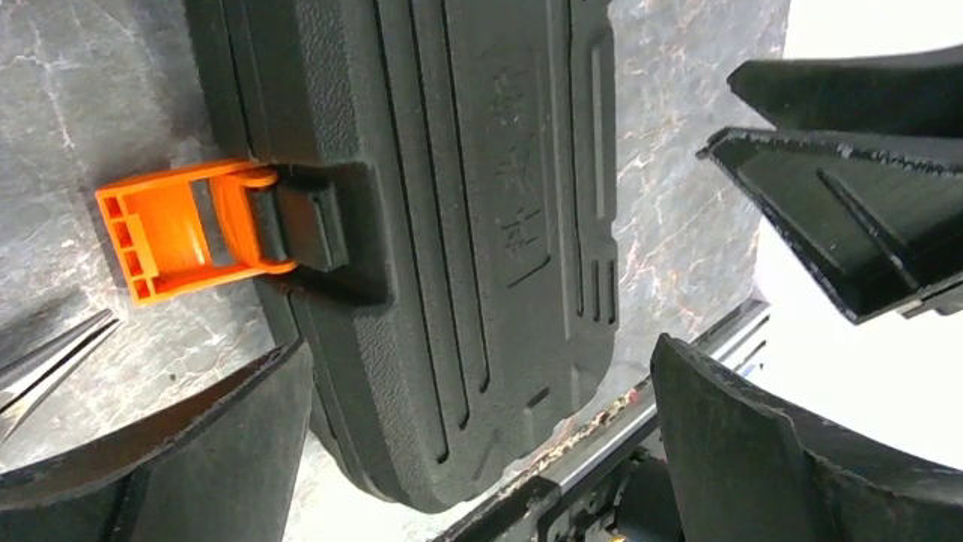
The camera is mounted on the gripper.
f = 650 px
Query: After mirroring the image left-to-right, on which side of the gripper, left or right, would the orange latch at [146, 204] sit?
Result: Right
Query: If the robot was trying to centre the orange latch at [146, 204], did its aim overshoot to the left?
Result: No
